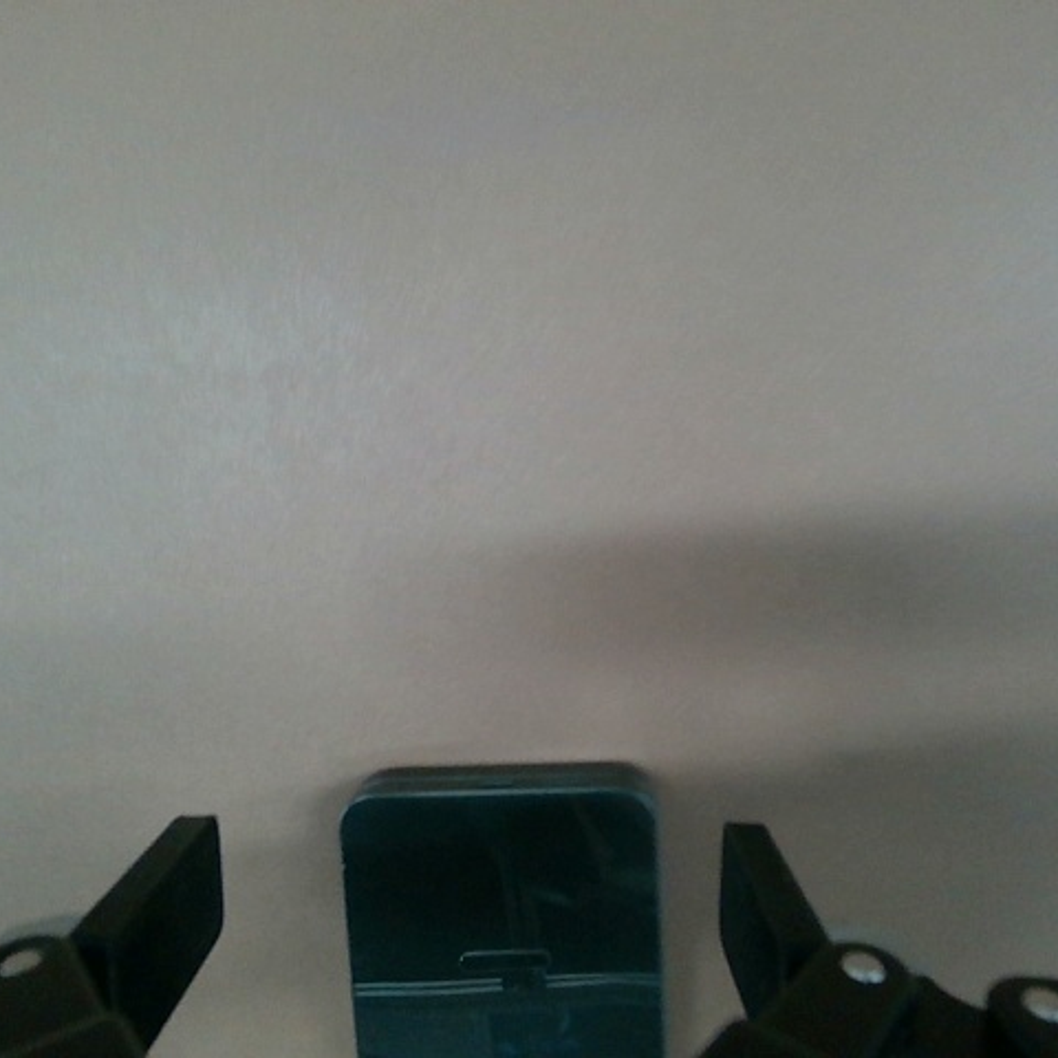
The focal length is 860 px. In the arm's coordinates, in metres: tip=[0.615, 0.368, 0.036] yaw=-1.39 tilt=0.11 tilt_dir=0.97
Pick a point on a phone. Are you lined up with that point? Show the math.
Phone: at (501, 898)
Going straight down, the gripper lands at: (492, 800)
Offset right in the picture: about 0.001 m
Offset up in the picture: about -0.023 m
Picture right, in the arm's axes = (cos(yaw), sin(yaw)) = (cos(-1.39), sin(-1.39)) = (0.180, -0.984)
Picture up, in the arm's axes = (-sin(yaw), cos(yaw)) = (0.984, 0.180)
Move = offset right * picture right + offset up * picture up = 0.001 * (0.180, -0.984) + (-0.023) * (0.984, 0.180) = (-0.022, -0.005) m
New position = tip + move = (0.615, 0.368) + (-0.022, -0.005) = (0.593, 0.363) m
Distance to move = sqrt((-0.022)^2 + (-0.005)^2) = 0.023 m
Lined up (within 0.02 m)? 0.023 >= 0.02, so no
